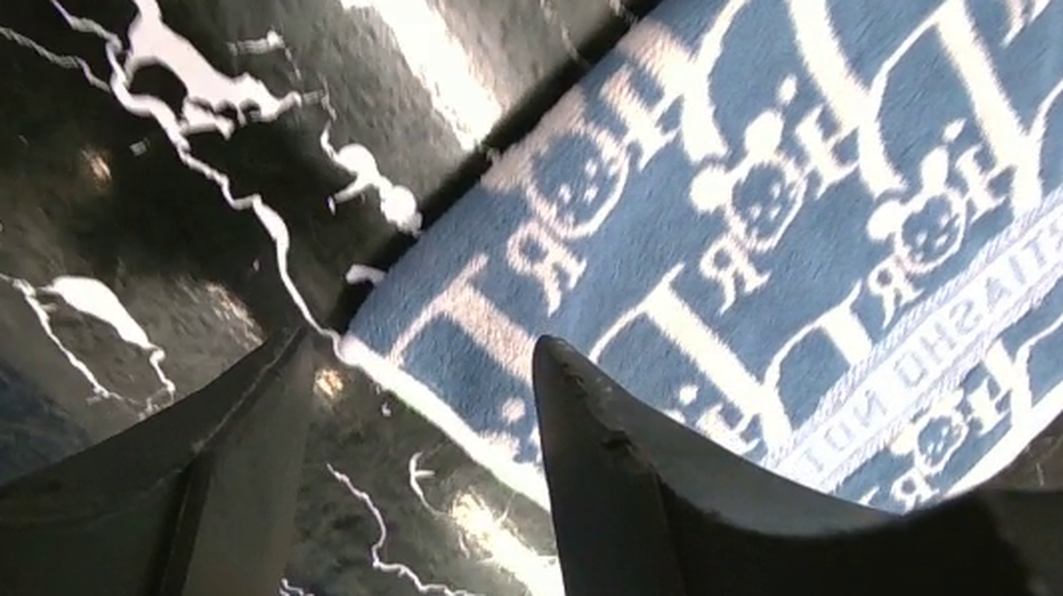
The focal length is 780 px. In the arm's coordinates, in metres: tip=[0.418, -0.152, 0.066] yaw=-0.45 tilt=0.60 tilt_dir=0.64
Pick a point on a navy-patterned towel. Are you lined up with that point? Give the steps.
Navy-patterned towel: at (790, 212)
Spot straight below the gripper: (359, 261)
Gap right in the image ≈ 0.124 m
Gap up in the image ≈ 0.007 m
Image right, in the arm's axes = (cos(yaw), sin(yaw)) = (cos(-0.45), sin(-0.45)) = (0.900, -0.435)
Image up, in the arm's axes = (-sin(yaw), cos(yaw)) = (0.435, 0.900)
Move = gap right × image right + gap up × image up = 0.124 × (0.900, -0.435) + 0.007 × (0.435, 0.900) = (0.115, -0.048) m
Target = tip + move = (0.418, -0.152) + (0.115, -0.048) = (0.533, -0.200) m
Distance to move = √(0.115² + (-0.048)²) = 0.125 m
Lined up (within 0.02 m)? 0.125 ≥ 0.02, so no
